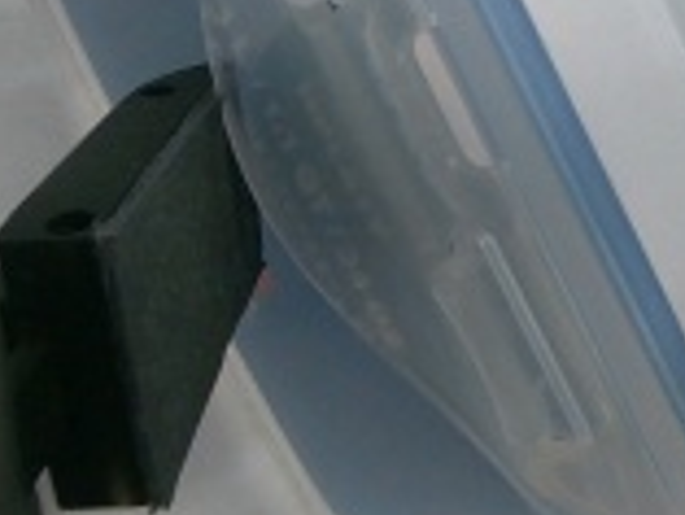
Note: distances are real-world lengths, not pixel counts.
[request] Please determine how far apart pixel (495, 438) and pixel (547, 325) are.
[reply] Around 1.4 cm.
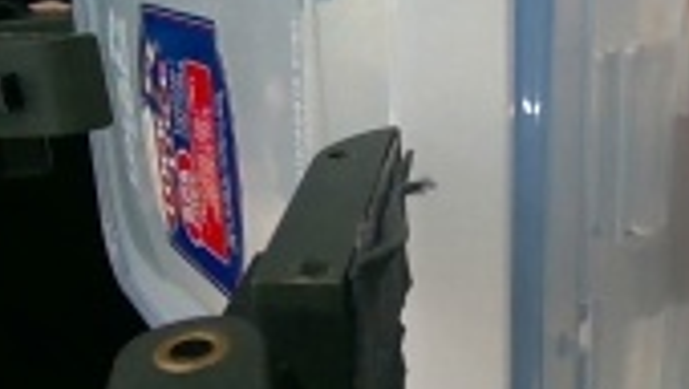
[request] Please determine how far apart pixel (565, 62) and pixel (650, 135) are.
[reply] Around 1.3 cm.
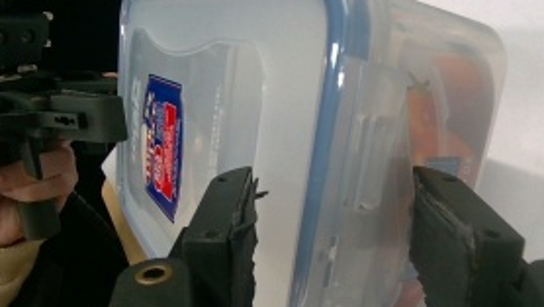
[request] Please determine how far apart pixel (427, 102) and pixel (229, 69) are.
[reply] Around 6.8 cm.
